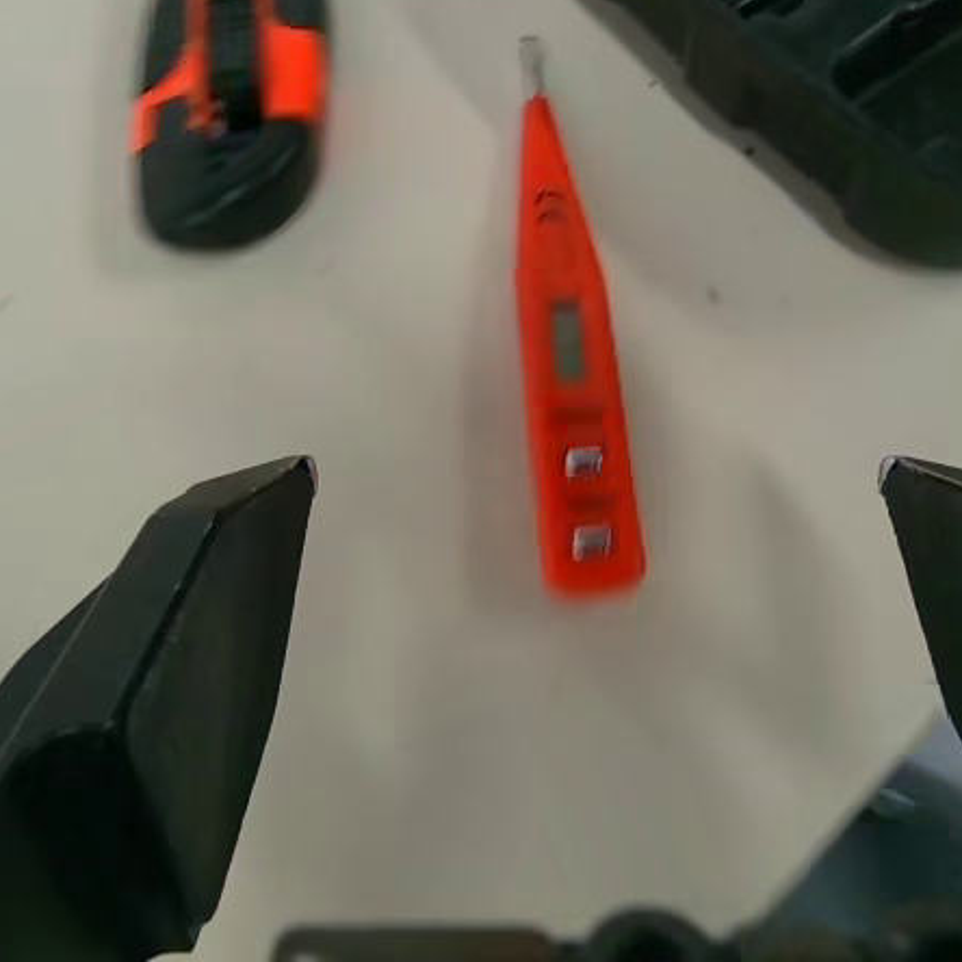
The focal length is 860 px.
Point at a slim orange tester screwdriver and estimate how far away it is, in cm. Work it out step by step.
Position in the image: (573, 404)
Opposite edges: (522, 321), (608, 312)
Size in pixels = sqrt((608 - 522)^2 + (321 - 312)^2) = 86 px
Physical size ≈ 1.6 cm
Depth = focal length * physical size / size in pixels = 860 * 1.6 / 86 = 16.0 cm
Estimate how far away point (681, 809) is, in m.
0.14
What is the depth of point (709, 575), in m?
0.15
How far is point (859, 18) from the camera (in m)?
0.16
